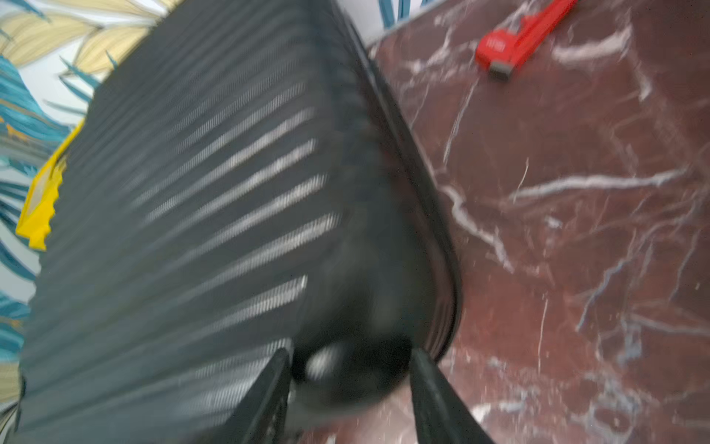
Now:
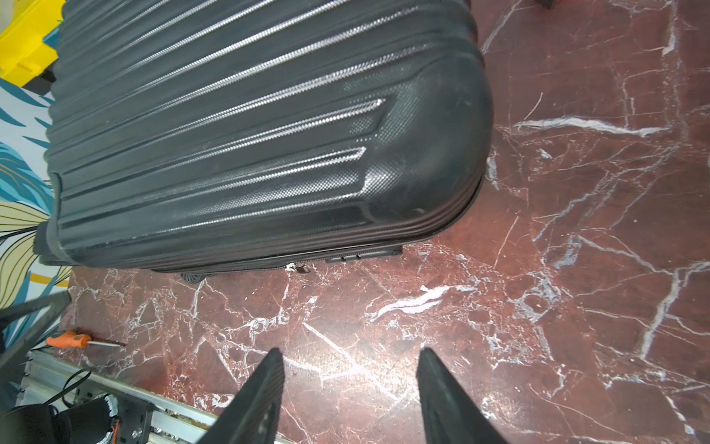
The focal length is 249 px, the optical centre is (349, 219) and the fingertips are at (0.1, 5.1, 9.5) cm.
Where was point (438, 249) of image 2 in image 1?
[464, 355]
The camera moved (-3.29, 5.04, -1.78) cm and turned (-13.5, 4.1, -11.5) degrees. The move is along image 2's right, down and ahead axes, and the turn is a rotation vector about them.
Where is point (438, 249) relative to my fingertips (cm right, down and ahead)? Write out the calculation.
Same point in image 1: (464, 355)
Lens distortion: small, but non-square pixels can throw off triangulation
Depth by eye ≈ 30.2 cm
Right of the camera ≈ 10.8 cm
Down from the camera ≈ 3.4 cm
Offset = (right, down, depth) - fingertips = (10.8, 3.4, 30.2) - (0.1, 5.1, 9.5) = (10.7, -1.7, 20.7) cm
Between the fingers? no
